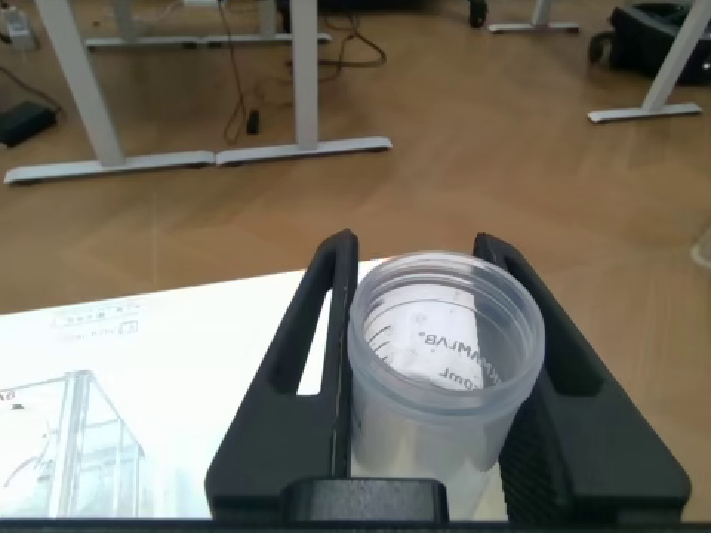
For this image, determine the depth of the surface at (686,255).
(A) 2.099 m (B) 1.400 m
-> B
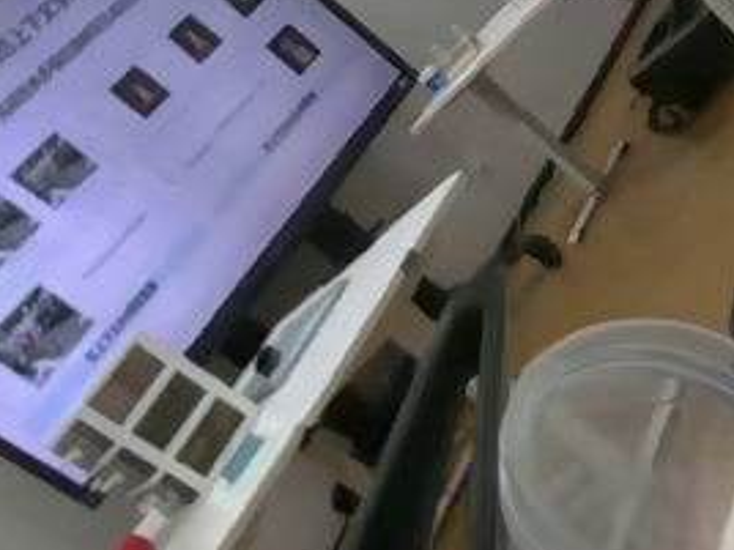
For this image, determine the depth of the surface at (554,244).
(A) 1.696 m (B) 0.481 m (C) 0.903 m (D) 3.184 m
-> D
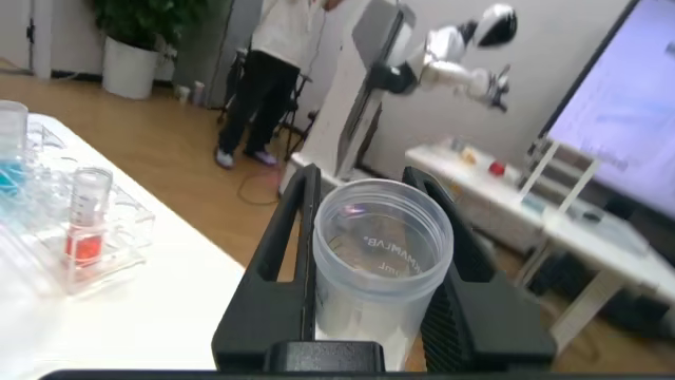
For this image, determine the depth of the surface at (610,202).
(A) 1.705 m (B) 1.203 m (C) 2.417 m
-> C
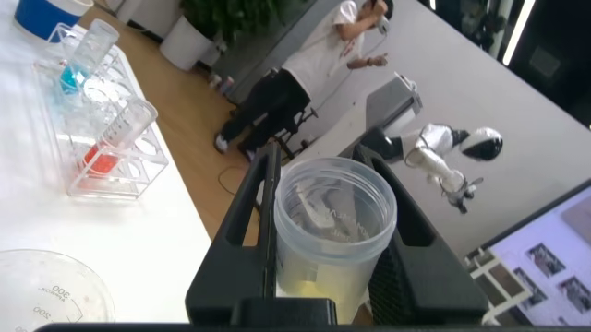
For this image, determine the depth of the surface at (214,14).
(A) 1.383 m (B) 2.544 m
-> B
